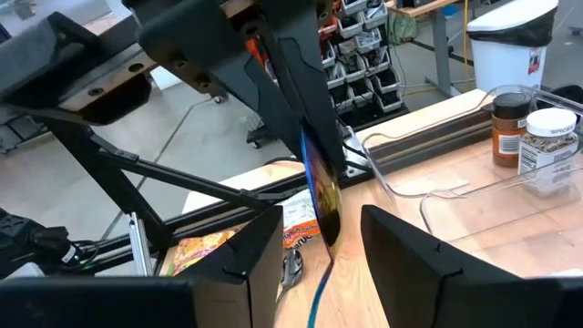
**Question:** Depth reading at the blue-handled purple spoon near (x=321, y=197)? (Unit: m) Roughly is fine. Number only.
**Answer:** 0.11

